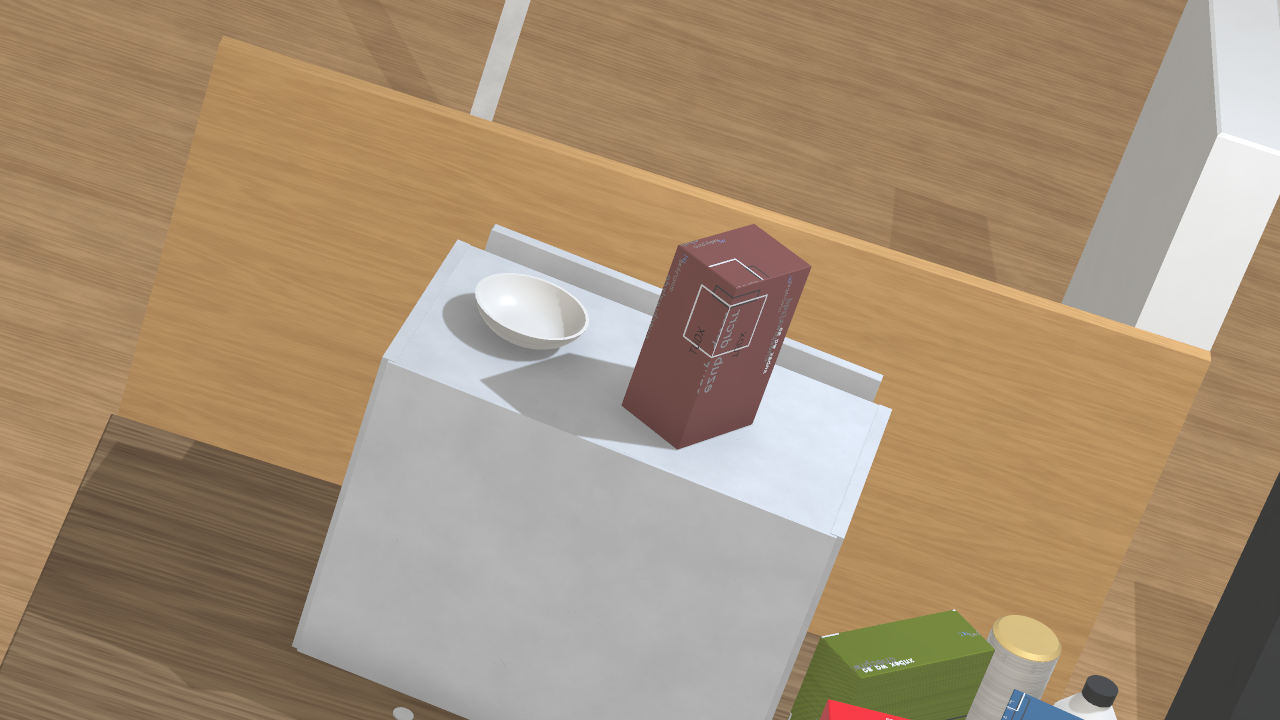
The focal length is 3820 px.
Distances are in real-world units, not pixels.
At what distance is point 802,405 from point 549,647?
30.5 cm

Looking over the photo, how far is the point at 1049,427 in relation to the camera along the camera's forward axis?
12.120ft

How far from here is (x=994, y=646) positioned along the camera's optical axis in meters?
3.461

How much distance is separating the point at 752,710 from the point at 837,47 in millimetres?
3167

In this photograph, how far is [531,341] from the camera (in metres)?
3.231

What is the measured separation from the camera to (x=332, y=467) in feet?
12.469

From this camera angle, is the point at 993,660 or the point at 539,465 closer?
the point at 539,465

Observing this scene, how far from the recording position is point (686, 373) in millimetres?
3171

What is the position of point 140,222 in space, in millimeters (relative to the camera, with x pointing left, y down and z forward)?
(677, -186, 5182)

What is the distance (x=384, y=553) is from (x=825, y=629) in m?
0.707

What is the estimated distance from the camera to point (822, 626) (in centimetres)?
383.4

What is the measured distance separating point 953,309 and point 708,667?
560mm

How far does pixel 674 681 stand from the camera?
3255mm

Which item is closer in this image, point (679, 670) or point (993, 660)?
point (679, 670)

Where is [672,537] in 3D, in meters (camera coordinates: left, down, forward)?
(-0.027, 0.148, 3.191)

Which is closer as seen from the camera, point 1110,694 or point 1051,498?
point 1110,694

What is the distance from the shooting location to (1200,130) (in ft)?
14.533
